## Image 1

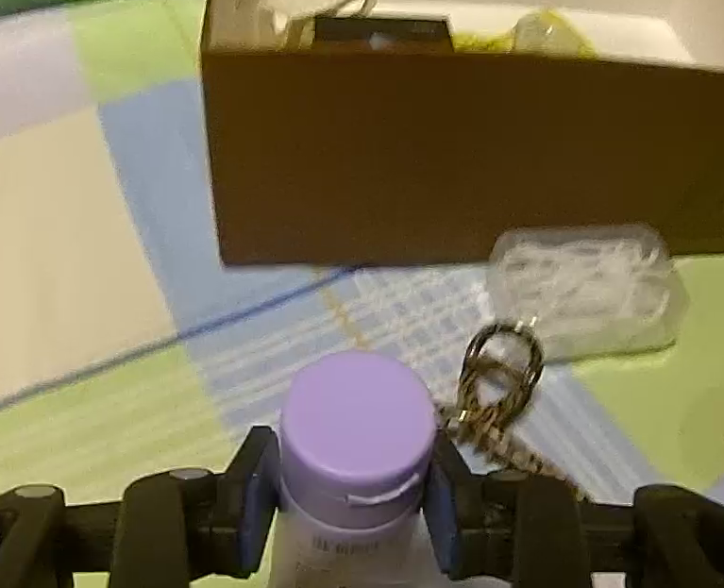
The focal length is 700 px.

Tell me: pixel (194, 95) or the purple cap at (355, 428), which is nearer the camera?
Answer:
purple cap at (355, 428)
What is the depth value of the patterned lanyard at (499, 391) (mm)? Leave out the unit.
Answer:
298
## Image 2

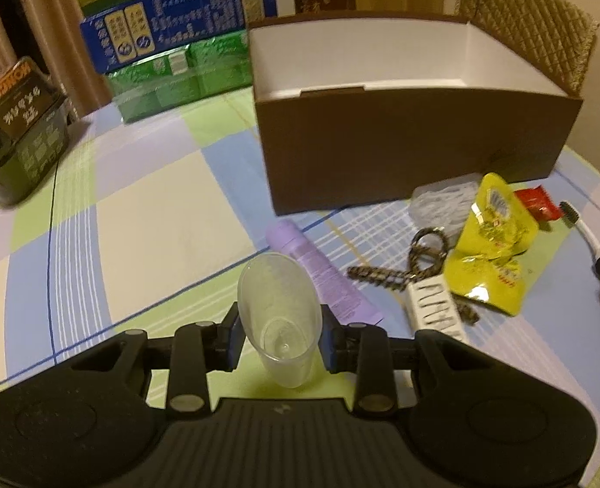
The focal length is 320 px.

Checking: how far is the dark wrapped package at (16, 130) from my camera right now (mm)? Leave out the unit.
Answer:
290
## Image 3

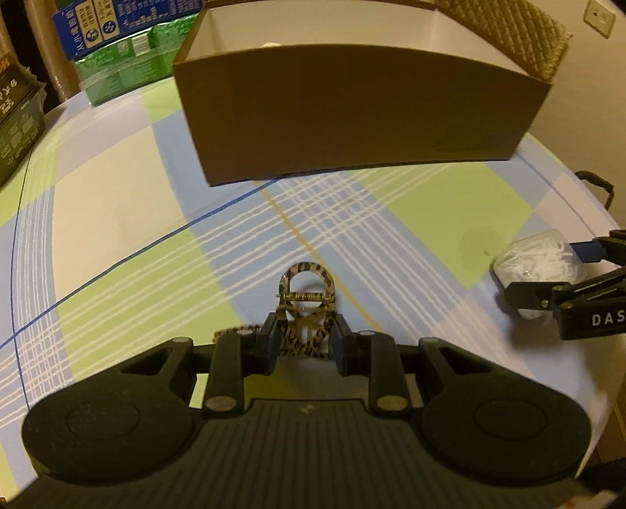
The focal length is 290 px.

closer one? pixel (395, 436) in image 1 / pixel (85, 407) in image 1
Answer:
pixel (395, 436) in image 1
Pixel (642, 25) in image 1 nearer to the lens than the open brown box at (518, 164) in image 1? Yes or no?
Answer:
No.
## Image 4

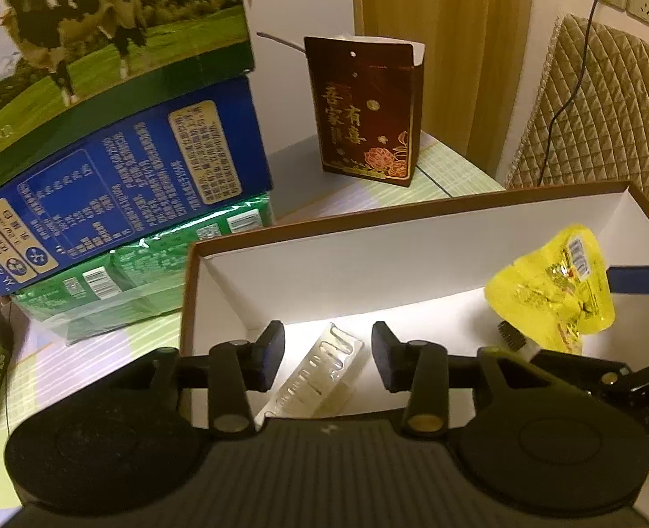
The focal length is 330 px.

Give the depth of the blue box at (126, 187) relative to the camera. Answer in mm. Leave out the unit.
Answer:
184
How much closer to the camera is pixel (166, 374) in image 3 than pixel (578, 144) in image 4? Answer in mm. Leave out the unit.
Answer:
455
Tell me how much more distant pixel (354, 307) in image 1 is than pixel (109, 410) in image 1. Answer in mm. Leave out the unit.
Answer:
44
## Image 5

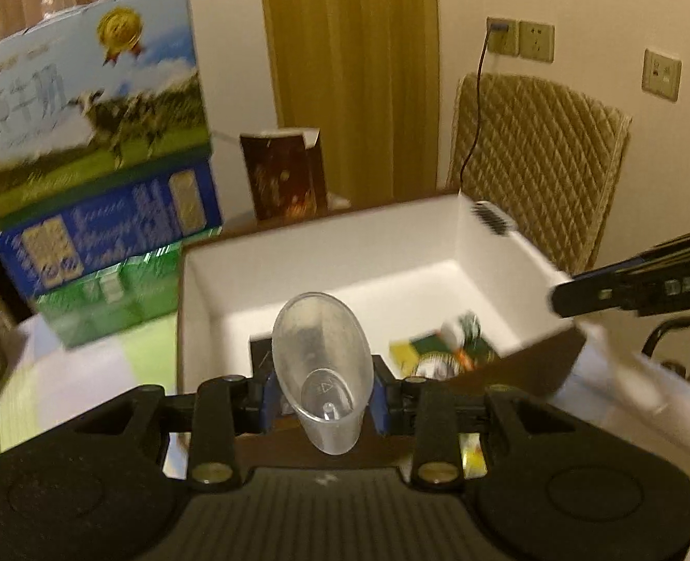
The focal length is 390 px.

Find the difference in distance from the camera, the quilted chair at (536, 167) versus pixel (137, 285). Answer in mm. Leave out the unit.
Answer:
345
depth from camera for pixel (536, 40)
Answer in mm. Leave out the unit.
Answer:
666
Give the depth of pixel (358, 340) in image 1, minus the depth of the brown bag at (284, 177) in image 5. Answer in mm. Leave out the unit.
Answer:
-233
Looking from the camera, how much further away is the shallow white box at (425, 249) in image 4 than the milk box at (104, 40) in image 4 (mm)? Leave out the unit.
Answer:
108
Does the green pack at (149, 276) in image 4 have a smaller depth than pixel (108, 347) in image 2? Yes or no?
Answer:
No.
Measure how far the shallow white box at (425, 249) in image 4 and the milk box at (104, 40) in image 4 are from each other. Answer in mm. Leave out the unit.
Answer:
230
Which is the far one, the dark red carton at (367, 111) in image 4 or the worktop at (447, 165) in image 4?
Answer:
worktop
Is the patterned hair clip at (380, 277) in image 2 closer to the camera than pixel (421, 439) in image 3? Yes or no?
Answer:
No.
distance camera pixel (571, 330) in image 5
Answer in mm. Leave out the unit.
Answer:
271
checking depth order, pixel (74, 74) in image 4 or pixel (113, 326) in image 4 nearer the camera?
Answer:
pixel (74, 74) in image 4
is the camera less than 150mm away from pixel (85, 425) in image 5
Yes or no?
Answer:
Yes.
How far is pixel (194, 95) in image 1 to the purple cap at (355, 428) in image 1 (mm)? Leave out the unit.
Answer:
334
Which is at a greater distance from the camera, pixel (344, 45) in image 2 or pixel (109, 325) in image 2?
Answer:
pixel (344, 45) in image 2
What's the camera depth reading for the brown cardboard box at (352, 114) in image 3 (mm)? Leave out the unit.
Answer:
205
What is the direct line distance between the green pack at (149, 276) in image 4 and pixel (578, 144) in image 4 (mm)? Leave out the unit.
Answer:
790
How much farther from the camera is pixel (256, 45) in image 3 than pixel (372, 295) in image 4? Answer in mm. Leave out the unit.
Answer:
83
